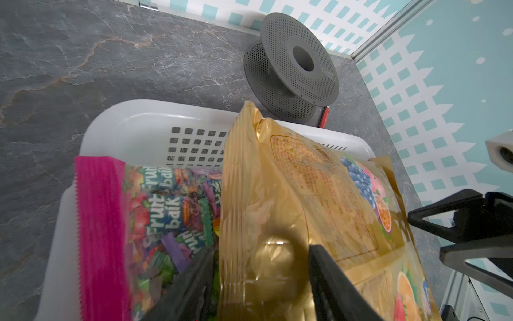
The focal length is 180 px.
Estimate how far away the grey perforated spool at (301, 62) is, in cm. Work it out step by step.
True size: about 19.4 cm
Opposite edges: (266, 16), (332, 103)
Apparent size = sqrt((332 - 266)^2 + (103 - 16)^2) = 109 px
Distance = focal length * true size / apparent size = 180 * 19.4 / 109 = 32.0 cm
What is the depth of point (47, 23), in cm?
20.8
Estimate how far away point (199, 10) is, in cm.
36.1
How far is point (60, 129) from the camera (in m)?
0.185
